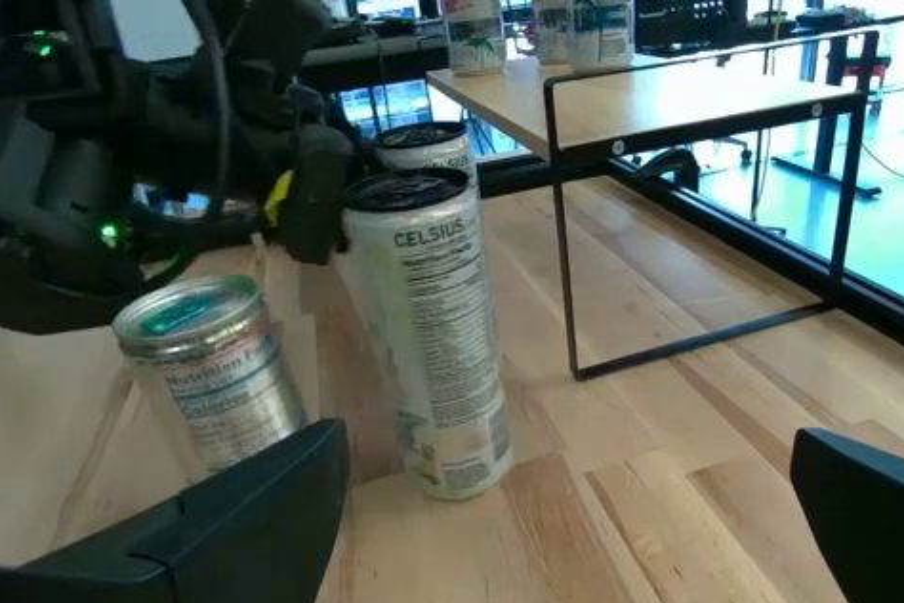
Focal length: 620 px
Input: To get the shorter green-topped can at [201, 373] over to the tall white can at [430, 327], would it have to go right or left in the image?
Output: right
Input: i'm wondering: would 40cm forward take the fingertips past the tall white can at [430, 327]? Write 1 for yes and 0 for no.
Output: 1
